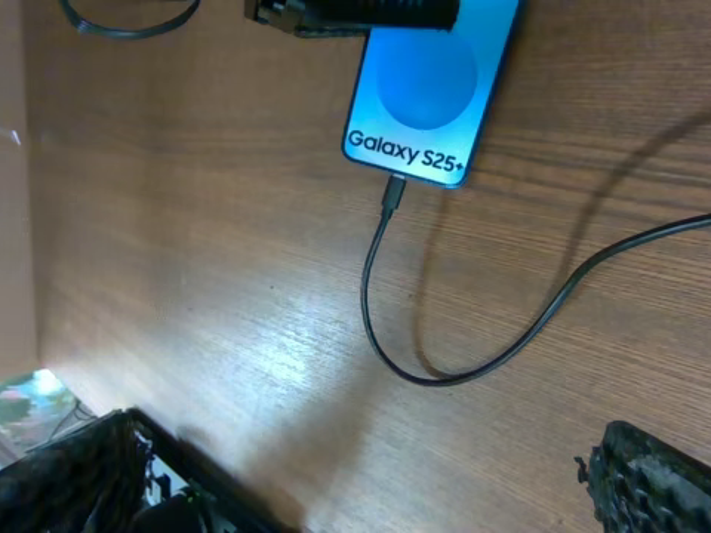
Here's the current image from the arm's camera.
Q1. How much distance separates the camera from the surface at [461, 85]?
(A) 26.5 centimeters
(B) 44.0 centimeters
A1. (A) 26.5 centimeters

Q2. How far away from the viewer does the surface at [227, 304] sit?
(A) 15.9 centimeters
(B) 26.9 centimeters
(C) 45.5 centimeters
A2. (C) 45.5 centimeters

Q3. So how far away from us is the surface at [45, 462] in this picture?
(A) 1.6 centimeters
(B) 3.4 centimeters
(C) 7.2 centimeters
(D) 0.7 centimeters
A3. (C) 7.2 centimeters

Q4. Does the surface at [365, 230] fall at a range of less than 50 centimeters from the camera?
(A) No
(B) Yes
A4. (B) Yes

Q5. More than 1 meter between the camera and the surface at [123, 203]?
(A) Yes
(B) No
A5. (B) No

